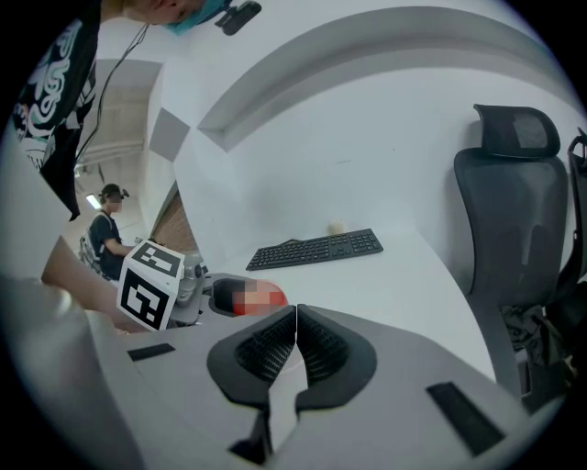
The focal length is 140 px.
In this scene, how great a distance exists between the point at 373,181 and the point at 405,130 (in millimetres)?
212

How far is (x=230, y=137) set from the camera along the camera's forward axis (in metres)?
0.65

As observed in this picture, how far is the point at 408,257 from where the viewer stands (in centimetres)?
29.8

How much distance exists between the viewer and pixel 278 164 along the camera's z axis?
1.920ft

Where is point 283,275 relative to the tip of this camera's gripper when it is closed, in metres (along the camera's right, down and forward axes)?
(-0.027, 0.068, 0.294)

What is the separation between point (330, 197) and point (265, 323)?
20.54 inches

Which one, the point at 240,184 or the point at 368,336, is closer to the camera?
the point at 368,336

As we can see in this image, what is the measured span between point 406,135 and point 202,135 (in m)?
0.93

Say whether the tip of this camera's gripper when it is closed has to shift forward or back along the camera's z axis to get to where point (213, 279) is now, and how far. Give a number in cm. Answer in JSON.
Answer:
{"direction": "forward", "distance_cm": 9.7}

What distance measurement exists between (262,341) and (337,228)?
0.49 meters

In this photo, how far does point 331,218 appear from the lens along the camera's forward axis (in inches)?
21.86

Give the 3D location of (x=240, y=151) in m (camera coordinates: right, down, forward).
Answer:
(-0.296, -0.454, 0.656)

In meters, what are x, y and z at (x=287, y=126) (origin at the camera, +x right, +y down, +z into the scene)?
(-0.034, -0.461, 0.500)

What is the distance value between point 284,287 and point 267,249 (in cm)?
23.9

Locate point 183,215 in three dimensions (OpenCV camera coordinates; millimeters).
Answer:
(-1341, -237, 1398)

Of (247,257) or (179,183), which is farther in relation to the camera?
(179,183)

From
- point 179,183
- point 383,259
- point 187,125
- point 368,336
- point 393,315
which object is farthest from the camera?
point 179,183

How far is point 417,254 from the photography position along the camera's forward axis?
292 millimetres

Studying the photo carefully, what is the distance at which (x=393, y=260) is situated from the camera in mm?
310

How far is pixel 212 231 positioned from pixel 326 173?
640 mm

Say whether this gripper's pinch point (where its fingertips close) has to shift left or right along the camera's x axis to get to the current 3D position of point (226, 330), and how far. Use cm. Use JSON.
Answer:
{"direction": "left", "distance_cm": 3.0}

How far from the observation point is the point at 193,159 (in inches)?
22.72

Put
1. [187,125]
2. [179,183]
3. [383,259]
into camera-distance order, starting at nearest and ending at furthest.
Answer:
1. [383,259]
2. [187,125]
3. [179,183]

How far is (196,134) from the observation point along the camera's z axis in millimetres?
549

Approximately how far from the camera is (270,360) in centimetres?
6.7

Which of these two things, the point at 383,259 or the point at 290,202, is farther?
the point at 290,202

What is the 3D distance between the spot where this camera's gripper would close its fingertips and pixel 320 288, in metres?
0.22
